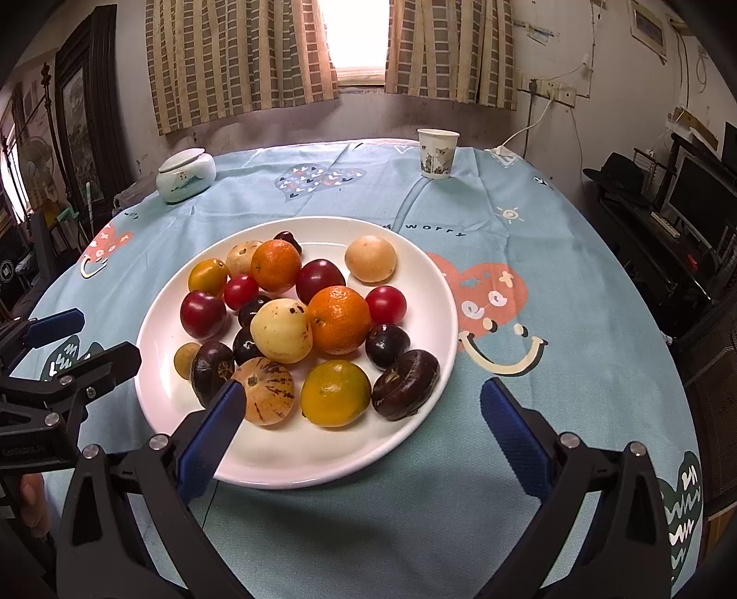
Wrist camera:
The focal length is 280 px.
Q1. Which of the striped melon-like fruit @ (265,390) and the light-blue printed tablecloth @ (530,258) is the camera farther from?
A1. the light-blue printed tablecloth

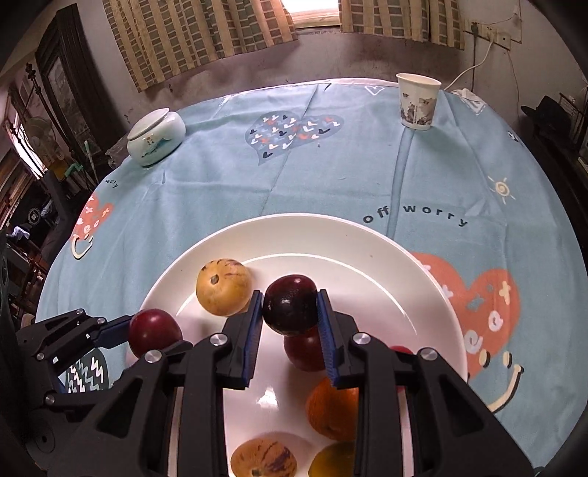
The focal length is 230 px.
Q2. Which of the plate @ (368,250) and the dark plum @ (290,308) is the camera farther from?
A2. the plate

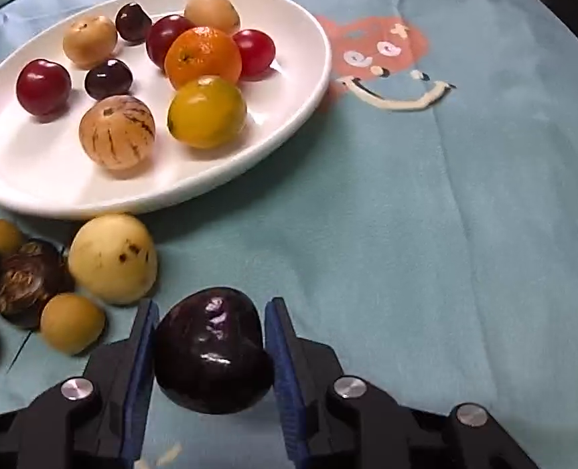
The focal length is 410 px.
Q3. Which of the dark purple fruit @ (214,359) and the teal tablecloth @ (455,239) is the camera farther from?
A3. the teal tablecloth

